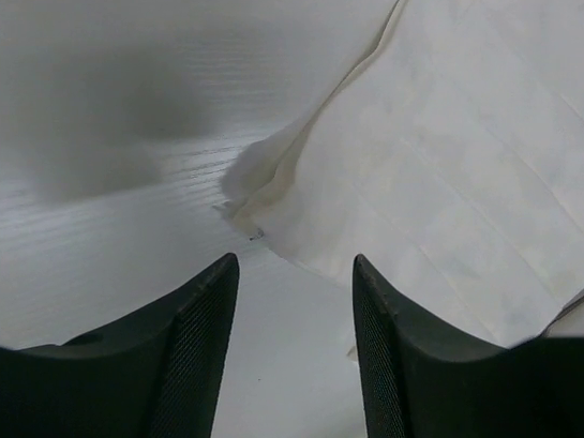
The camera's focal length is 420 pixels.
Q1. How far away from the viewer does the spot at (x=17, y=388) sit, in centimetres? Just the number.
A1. 4.5

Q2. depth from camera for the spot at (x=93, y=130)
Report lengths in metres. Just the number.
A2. 0.136

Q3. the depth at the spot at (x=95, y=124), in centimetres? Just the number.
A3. 13.6

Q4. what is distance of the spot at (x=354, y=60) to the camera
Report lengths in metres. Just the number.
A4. 0.177

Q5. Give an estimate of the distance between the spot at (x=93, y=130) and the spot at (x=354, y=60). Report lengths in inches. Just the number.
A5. 4.2

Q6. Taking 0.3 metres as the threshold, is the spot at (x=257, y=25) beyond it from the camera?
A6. No

